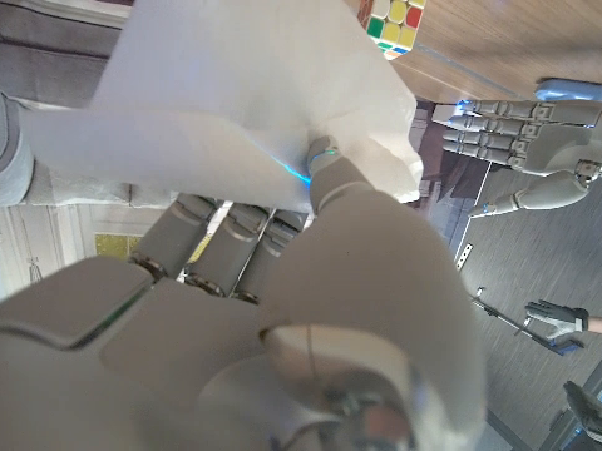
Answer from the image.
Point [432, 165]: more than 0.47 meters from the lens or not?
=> yes
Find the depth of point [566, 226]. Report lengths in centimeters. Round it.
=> 135 centimeters.
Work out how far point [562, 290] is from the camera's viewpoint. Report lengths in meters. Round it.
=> Around 1.37 meters.
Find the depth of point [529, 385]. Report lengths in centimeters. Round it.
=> Depth: 148 centimeters.
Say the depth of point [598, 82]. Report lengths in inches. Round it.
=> Point [598, 82] sits about 17 inches away.
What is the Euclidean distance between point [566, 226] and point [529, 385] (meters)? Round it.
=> They're about 0.78 meters apart.
